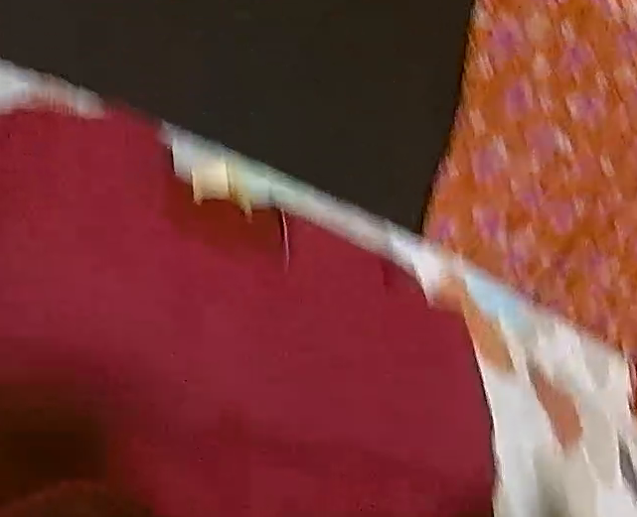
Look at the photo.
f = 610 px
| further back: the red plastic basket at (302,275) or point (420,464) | No red plastic basket in this image. |
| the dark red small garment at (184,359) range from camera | 0.283 m. |
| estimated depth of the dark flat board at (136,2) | 0.415 m. |
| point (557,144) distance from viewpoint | 0.543 m. |
